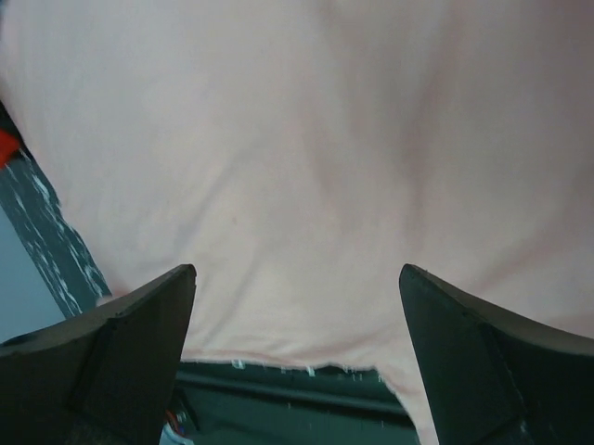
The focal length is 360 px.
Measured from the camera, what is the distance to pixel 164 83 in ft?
0.947

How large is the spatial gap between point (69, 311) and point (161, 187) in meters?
0.496

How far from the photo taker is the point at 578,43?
14.2cm

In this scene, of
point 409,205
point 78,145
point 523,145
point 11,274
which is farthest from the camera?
point 11,274

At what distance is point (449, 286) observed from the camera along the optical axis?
0.117m

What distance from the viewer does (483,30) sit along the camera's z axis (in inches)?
6.20

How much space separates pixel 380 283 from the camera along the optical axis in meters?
0.242

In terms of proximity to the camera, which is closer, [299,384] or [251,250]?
[251,250]

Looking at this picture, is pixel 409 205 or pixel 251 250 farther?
pixel 251 250

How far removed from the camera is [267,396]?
15.21 inches

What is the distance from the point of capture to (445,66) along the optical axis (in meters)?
0.171

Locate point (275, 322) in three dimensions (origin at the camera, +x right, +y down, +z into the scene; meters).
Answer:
(-0.023, 0.086, 0.326)

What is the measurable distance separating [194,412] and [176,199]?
338 mm

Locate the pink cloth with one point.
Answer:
[297, 167]

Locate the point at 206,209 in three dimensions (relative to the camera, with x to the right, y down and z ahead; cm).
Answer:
(-8.3, -1.5, 31.9)

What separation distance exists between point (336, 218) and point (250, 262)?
10.4 centimetres

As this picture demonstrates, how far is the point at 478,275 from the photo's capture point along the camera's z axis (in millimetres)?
203

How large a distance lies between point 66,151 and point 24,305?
0.447 meters
